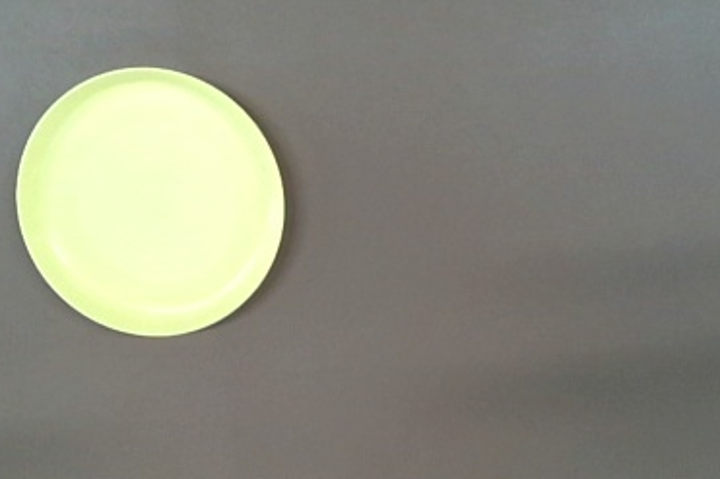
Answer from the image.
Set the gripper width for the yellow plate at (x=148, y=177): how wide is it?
The estimated width of the yellow plate at (x=148, y=177) is 7.3in.
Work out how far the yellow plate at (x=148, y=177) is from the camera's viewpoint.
From where the picture was taken, the yellow plate at (x=148, y=177) is about 20.7in away.
